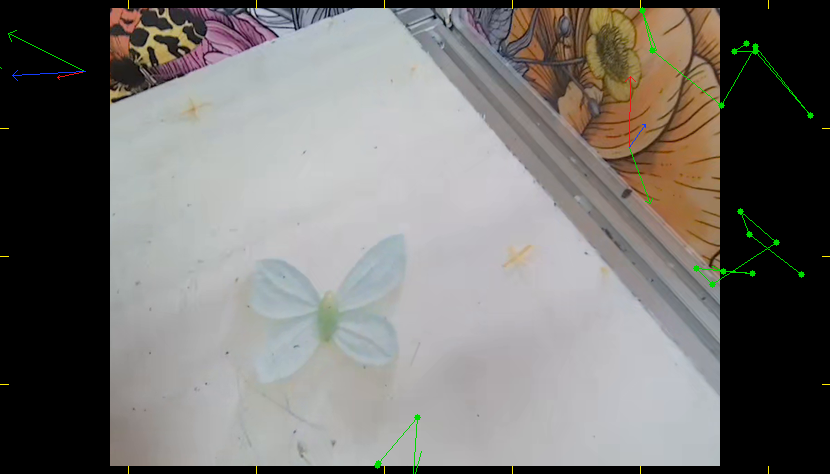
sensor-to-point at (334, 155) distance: 373mm
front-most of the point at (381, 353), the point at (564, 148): The point at (381, 353)
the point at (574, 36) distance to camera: 359mm
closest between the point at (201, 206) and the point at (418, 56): The point at (201, 206)
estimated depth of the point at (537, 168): 345mm
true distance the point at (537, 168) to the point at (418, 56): 160mm
